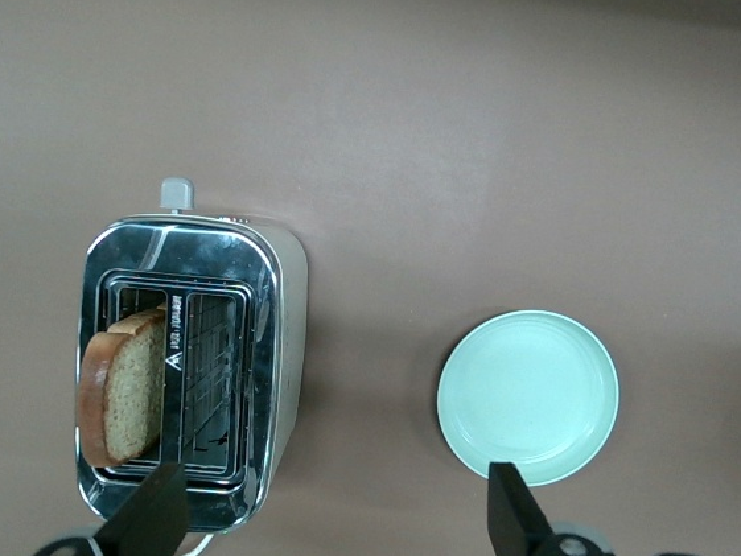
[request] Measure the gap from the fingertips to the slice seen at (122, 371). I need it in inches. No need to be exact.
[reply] about 10 inches
